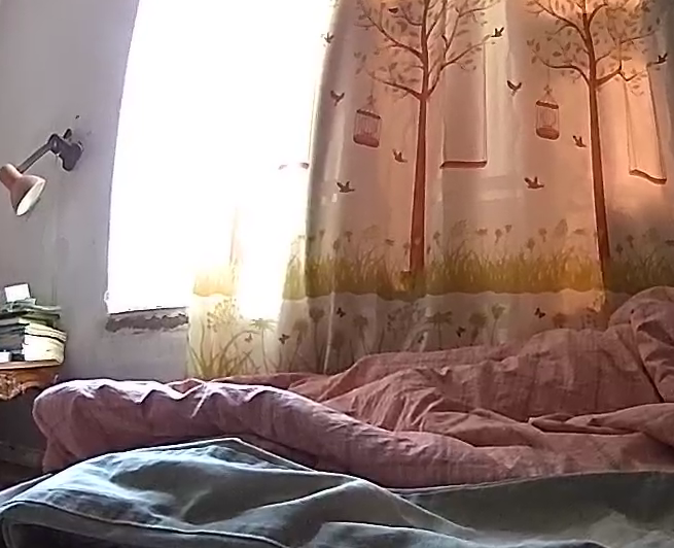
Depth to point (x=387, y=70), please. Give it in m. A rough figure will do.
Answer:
Estimated at 1.8 meters.
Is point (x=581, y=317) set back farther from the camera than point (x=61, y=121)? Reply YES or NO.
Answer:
NO
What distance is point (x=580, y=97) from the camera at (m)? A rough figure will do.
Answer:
About 1.6 meters from the camera.
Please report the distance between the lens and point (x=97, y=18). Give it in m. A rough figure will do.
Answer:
Close to 2.0 meters.
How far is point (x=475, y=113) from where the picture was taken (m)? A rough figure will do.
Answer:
Close to 1.6 meters.
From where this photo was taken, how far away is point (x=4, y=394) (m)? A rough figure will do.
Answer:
1.5 meters.
